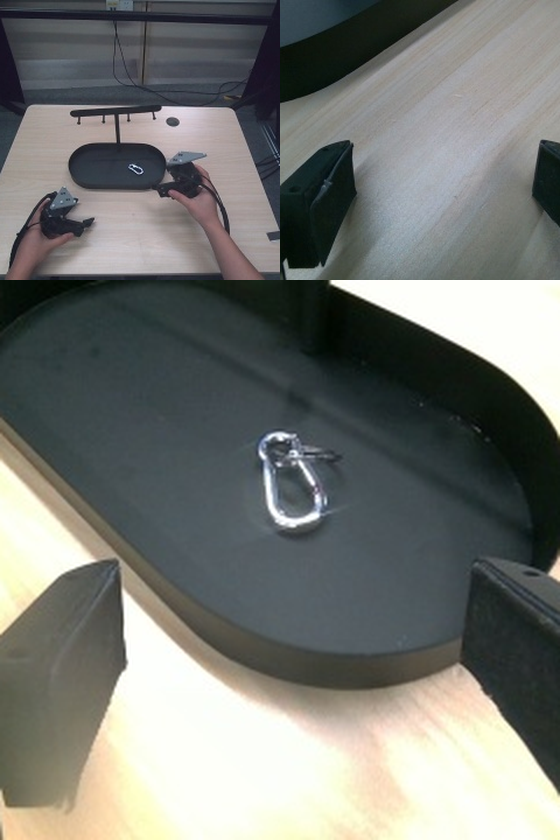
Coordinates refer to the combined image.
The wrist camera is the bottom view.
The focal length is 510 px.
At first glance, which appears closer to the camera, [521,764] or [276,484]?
[521,764]

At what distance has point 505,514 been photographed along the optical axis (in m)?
0.199

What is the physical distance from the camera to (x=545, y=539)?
17.8 cm

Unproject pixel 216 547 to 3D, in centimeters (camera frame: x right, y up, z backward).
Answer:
(-2.5, 0.5, -19.1)

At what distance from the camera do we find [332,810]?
143 mm

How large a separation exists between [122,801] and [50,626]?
93mm

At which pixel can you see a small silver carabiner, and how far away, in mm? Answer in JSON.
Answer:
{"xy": [292, 491], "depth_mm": 206}

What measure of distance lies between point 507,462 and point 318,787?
0.149 meters

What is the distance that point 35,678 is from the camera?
63mm

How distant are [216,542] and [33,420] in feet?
0.380

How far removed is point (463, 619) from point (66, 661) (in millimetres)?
140

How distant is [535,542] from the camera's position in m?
0.189

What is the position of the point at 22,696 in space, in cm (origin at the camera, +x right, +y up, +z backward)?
(-3.4, -1.8, -6.4)

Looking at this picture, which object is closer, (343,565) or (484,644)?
(484,644)

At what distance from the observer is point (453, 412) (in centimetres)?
23.0

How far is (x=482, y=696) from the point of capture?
16.2 centimetres

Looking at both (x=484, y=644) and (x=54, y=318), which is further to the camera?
(x=54, y=318)

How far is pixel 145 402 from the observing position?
9.35 inches
